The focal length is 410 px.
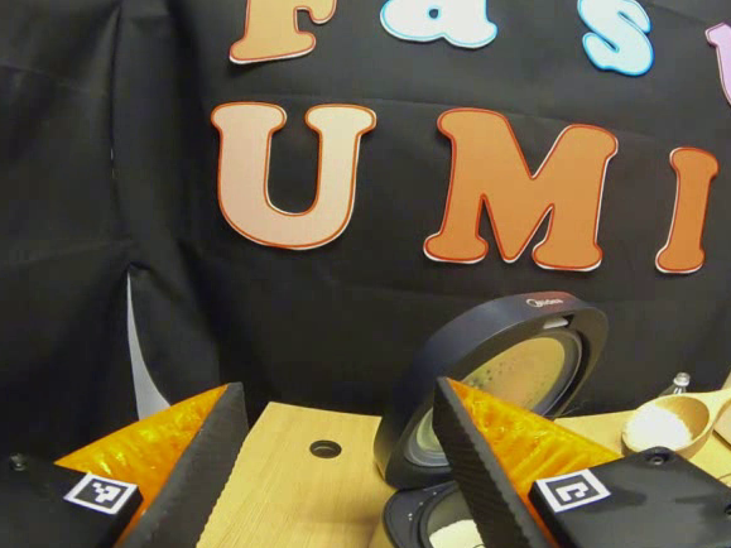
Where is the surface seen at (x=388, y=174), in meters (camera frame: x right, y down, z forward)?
(0.042, -0.200, 0.700)

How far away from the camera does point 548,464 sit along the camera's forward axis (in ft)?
0.310

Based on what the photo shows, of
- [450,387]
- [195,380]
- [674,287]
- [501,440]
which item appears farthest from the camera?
[195,380]

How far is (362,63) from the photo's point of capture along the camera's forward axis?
2.158 feet

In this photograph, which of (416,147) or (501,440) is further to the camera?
(416,147)

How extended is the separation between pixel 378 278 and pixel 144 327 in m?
0.607

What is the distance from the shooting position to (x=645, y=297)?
2.376 feet

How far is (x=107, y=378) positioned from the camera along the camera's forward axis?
30.88 inches

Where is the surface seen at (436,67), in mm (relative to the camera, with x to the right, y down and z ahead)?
(139, -426, 646)

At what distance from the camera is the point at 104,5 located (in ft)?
1.924

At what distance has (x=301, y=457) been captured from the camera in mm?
643

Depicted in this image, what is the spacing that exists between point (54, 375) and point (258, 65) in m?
0.828

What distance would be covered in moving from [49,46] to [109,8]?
251 millimetres

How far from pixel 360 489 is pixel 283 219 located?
0.574 meters

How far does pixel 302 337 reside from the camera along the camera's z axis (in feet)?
2.759

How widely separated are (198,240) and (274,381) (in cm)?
41.6

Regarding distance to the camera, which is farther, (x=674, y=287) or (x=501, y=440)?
(x=674, y=287)

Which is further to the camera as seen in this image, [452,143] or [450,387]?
[452,143]

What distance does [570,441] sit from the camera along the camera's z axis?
0.339 feet

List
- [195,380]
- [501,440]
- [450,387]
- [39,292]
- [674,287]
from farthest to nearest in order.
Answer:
[195,380] → [674,287] → [39,292] → [450,387] → [501,440]

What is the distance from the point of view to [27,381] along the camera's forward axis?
1.731 ft

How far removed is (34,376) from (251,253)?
1.775 ft

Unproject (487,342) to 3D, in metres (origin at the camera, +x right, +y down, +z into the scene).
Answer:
(0.087, 0.058, 0.277)
